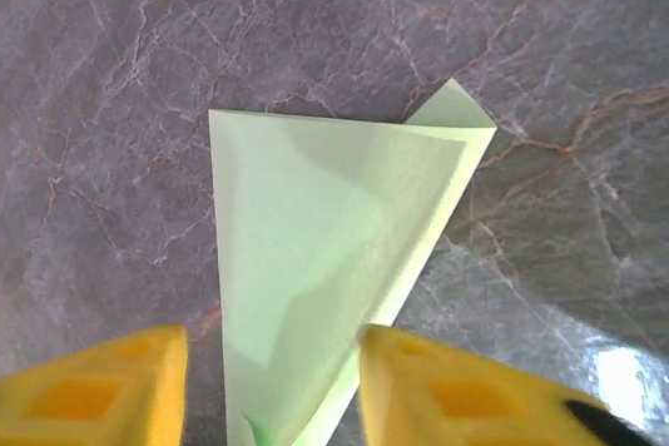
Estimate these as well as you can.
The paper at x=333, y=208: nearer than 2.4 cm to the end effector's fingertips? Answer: No.
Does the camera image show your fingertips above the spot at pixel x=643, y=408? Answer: Yes.
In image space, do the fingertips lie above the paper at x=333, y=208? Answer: No.
